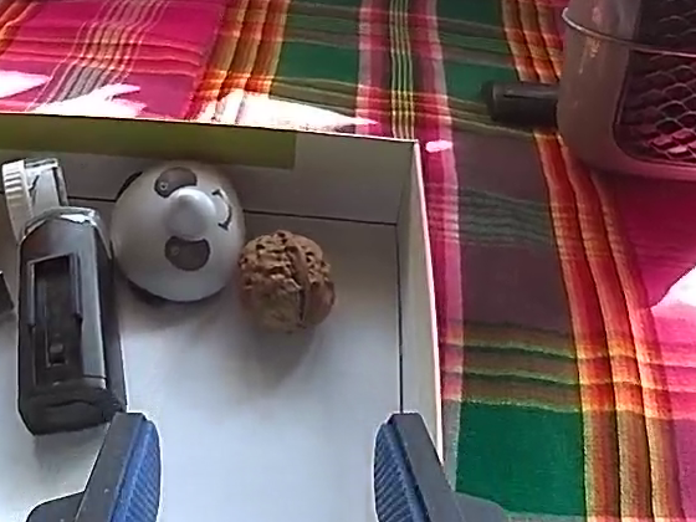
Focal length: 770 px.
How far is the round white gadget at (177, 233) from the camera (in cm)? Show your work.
Physical size ≈ 4.4 cm
Opposite edges: (166, 163), (189, 304)
Size in pixels = √((189 − 166)² + (304 − 163)²) = 143 px
Depth = focal length × physical size / size in pixels = 770 × 4.4 / 143 = 23.7 cm
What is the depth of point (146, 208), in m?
0.23
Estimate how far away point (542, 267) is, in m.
0.25
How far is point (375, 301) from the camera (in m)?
0.23
